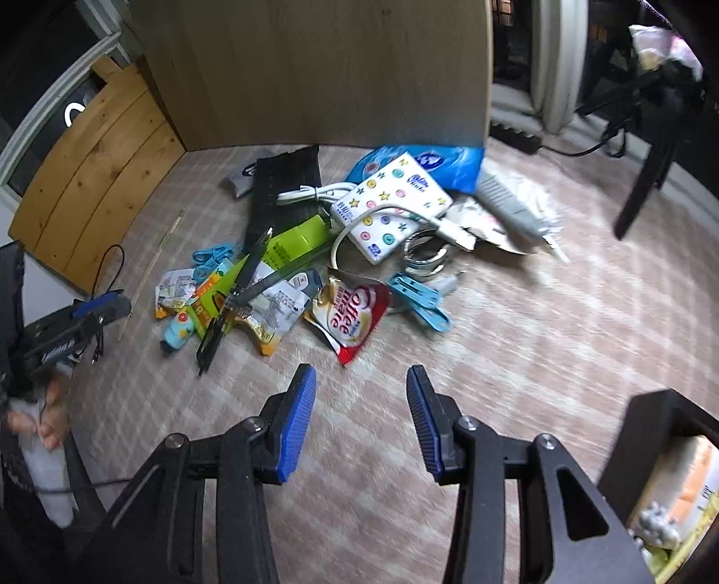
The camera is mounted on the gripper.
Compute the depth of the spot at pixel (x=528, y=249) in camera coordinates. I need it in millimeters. 170 mm
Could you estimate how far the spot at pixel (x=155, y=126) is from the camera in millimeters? 351 mm
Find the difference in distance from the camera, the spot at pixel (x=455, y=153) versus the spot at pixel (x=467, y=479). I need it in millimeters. 152 mm
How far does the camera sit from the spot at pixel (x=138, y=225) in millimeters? 372 mm
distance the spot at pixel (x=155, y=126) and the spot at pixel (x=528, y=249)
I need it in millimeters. 644 mm
